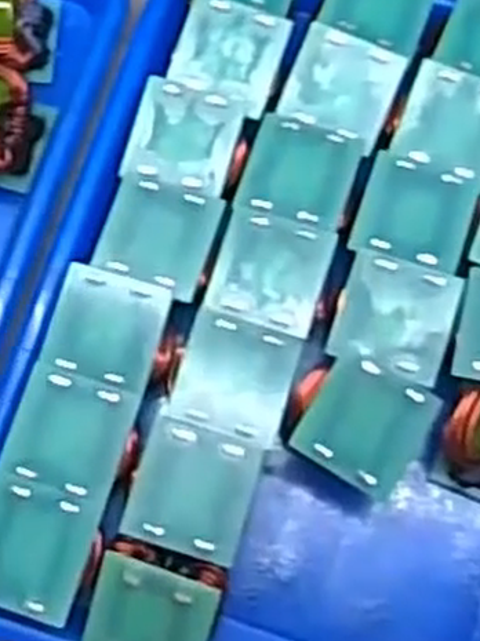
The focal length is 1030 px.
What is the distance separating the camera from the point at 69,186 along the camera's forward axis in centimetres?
45.4

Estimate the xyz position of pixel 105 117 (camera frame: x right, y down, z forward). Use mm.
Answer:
(-61, -92, 460)

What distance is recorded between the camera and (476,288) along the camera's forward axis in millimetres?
427

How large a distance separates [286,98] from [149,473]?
0.559 ft

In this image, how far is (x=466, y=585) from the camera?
44.2 cm

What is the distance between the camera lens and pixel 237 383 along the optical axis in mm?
416

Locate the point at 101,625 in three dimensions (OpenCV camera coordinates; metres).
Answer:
(-0.053, 0.115, 0.400)

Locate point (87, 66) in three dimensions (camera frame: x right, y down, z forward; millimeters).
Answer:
(-72, -119, 474)

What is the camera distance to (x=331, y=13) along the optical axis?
1.487ft

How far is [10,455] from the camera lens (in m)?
0.404

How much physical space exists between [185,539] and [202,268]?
10.8 cm

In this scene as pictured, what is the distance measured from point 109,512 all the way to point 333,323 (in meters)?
0.117

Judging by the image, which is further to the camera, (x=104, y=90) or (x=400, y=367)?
(x=104, y=90)

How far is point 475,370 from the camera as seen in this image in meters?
0.417

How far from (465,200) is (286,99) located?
0.088 m

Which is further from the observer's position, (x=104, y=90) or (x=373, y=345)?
(x=104, y=90)

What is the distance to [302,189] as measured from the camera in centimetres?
43.1

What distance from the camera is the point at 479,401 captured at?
0.417 metres

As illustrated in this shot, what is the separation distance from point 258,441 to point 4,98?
18.5cm

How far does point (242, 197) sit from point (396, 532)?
0.512ft
